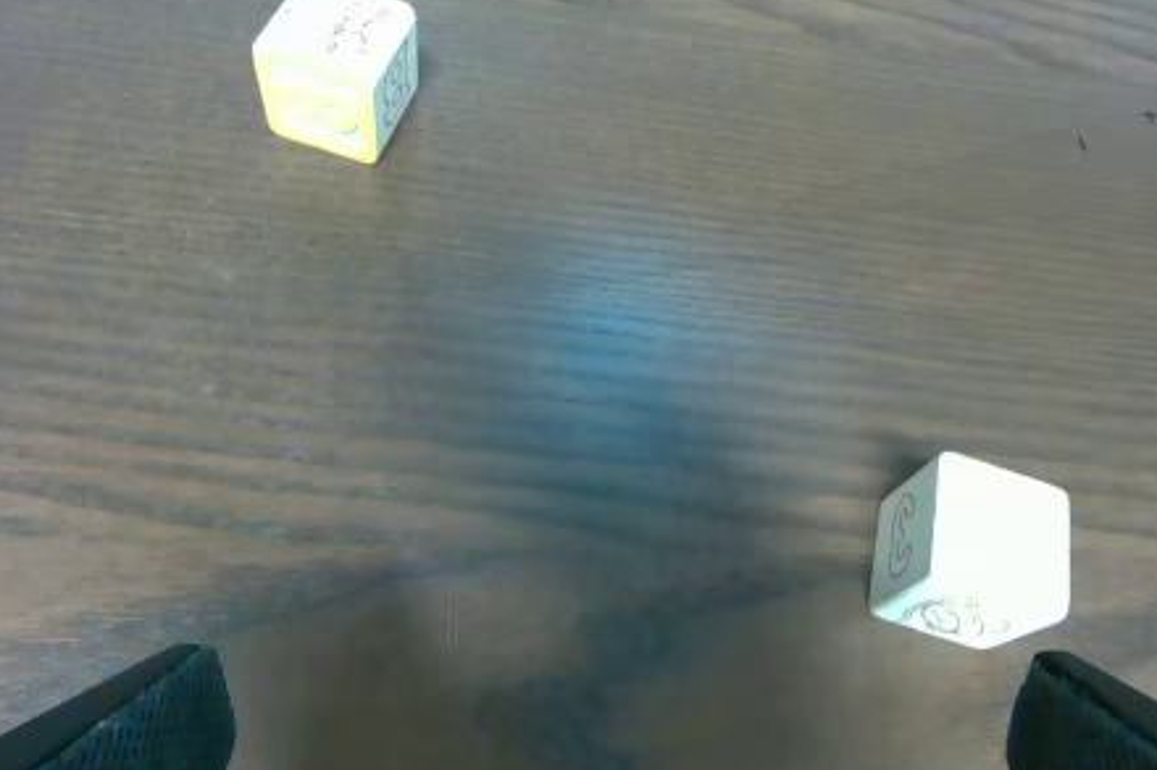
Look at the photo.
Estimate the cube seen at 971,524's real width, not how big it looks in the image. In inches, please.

1.6 in.

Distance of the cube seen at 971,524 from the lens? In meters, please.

0.174 m.

